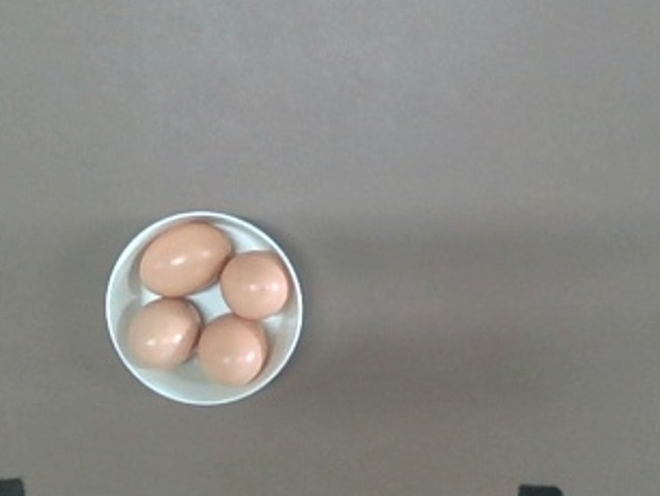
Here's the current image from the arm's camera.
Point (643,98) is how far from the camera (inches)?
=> 20.8
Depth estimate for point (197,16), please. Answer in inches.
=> 20.6
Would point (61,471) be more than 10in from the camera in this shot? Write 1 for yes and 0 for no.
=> 1
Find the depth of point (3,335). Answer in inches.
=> 22.0
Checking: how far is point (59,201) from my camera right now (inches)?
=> 21.4
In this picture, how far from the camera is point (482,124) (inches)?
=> 20.9
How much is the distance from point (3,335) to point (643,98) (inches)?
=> 17.6
